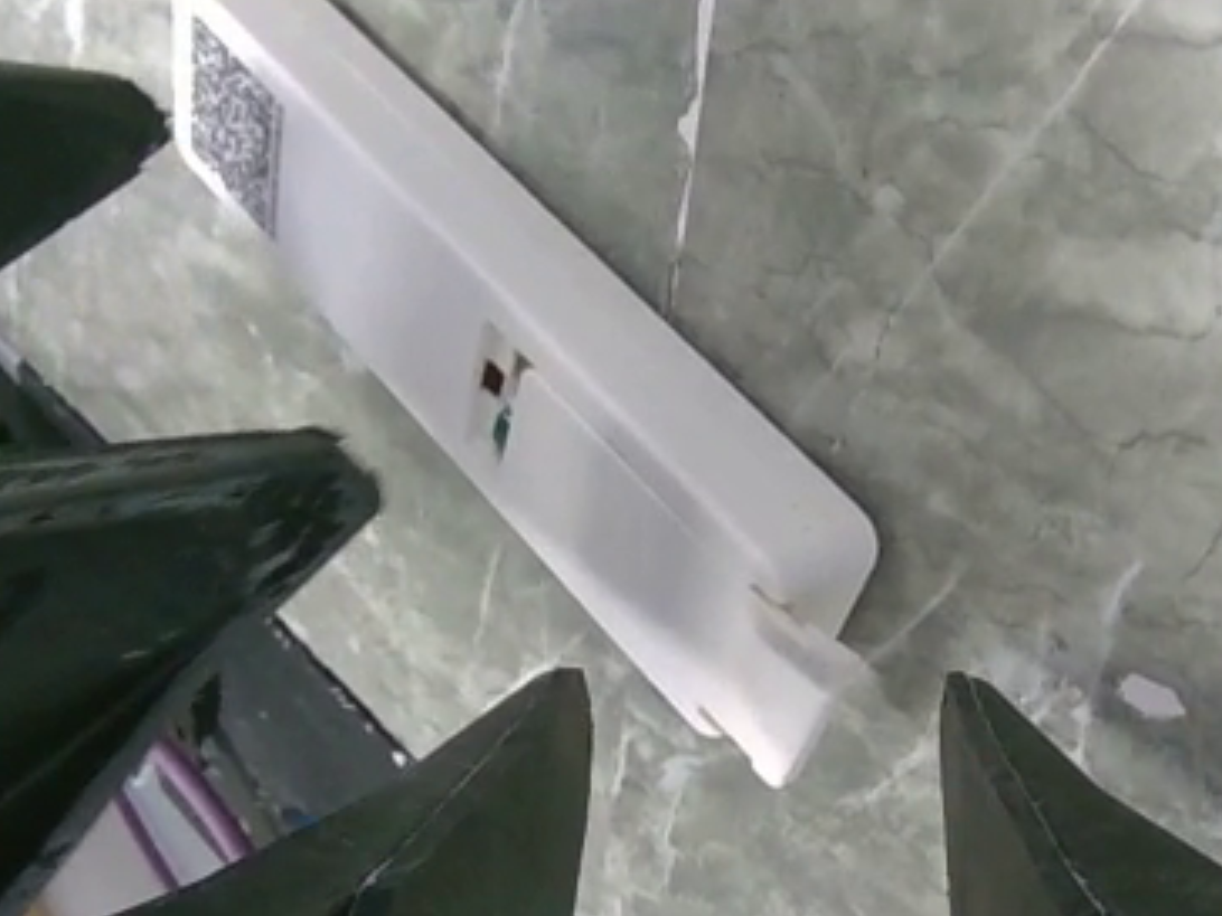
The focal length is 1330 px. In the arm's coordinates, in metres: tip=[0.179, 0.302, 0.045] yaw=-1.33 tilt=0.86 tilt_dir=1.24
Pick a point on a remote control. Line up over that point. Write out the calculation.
Remote control: pixel (498, 397)
Going straight down, the gripper lands at: (849, 654)
Gap right in the picture ≈ -0.062 m
Gap up in the picture ≈ 0.018 m
Picture right, in the arm's axes = (cos(yaw), sin(yaw)) = (cos(-1.33), sin(-1.33)) = (0.238, -0.971)
Picture up, in the arm's axes = (-sin(yaw), cos(yaw)) = (0.971, 0.238)
Move = gap right × picture right + gap up × picture up = -0.062 × (0.238, -0.971) + 0.018 × (0.971, 0.238) = (0.003, 0.064) m
Goal = tip + move = (0.179, 0.302) + (0.003, 0.064) = (0.182, 0.366) m
Length of the move = √(0.003² + 0.064²) = 0.064 m
Lined up to begin with (within 0.02 m)? 0.064 ≥ 0.02, so no
